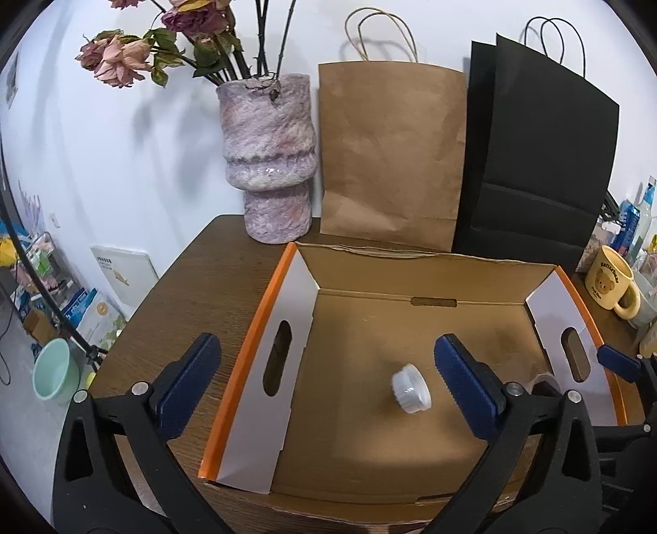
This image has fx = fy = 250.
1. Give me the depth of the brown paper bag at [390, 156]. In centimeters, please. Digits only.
30.8
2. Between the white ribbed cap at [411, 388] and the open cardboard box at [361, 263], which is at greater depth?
open cardboard box
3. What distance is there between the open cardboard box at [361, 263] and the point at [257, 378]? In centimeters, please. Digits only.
15.5
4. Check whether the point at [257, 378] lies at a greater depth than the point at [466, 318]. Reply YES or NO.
NO
